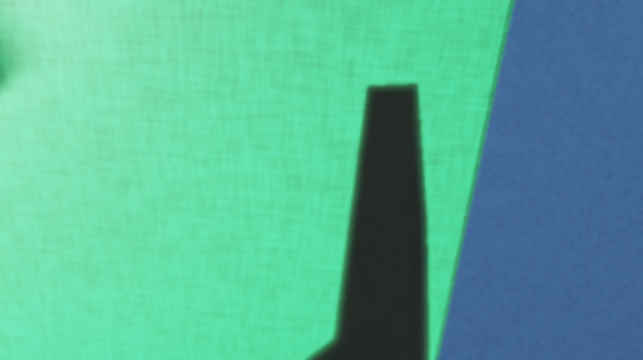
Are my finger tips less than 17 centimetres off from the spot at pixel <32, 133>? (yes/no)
no
